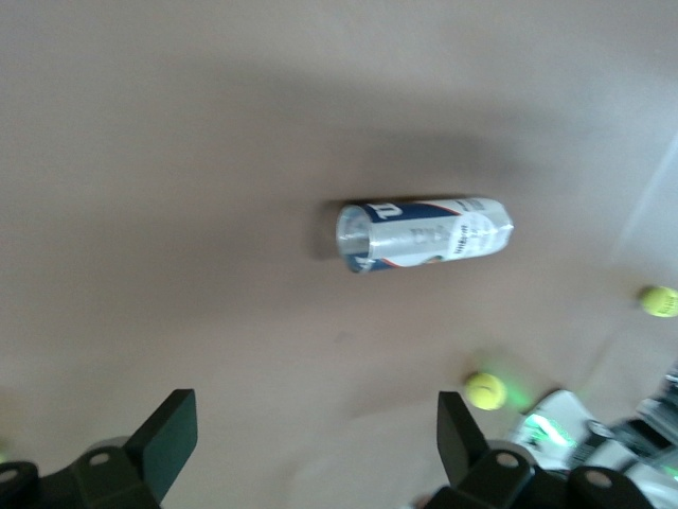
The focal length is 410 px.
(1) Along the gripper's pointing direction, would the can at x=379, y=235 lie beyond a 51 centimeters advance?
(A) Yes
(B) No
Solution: (B) No
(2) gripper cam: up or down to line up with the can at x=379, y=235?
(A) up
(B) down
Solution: (A) up
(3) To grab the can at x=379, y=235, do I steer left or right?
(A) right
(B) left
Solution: (A) right
